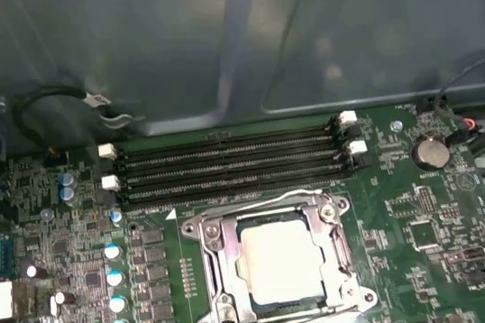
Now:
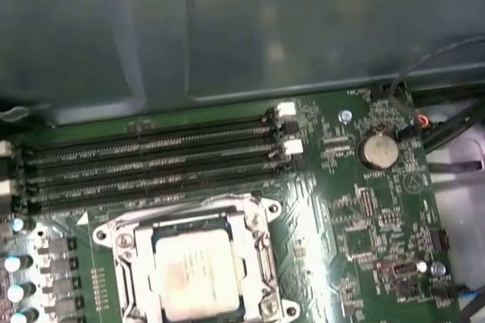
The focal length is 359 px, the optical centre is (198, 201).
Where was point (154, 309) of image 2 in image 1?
[242, 294]
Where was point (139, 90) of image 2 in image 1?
[224, 104]
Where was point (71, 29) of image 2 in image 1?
[196, 36]
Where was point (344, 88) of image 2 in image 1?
[393, 104]
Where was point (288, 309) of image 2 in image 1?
[366, 296]
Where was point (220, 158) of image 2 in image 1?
[291, 161]
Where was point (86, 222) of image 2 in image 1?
[174, 217]
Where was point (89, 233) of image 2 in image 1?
[177, 226]
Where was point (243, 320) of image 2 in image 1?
[326, 305]
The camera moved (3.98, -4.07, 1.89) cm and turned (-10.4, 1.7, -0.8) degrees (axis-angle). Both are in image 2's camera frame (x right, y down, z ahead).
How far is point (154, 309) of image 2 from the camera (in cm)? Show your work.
Same point in image 1: (242, 294)
Lens distortion: small
With the camera's turn undone = (242, 294) rotated by (10.4, -1.7, 0.8) degrees = (229, 227)
Parallax in y = 227 − 309 = -82 px
Pixels from centre = 227 − 201 = 26 px
Depth = (focal length × move down − pixels from centre × move ahead) ÷ parallax = (359 × (-4.07) − 26 × 1.89) ÷ (-82) = (-1461.13 − 49.14) ÷ (-82) = -1510.27 ÷ (-82) = 18.4 cm
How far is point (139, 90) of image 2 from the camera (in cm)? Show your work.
Same point in image 1: (224, 104)
Lens distortion: small
With the camera's turn undone = (224, 104) rotated by (10.4, -1.7, 0.8) degrees = (217, 30)
Parallax in x = 217 − 139 = 78 px
Pixels from centre = 217 − 198 = 19 px
Depth = (focal length × move right − pixels from centre × move ahead) ÷ parallax = (359 × 3.98 − 19 × 1.89) ÷ 78 = (1428.82 − 35.91) ÷ 78 = 1392.91 ÷ 78 = 17.9 cm
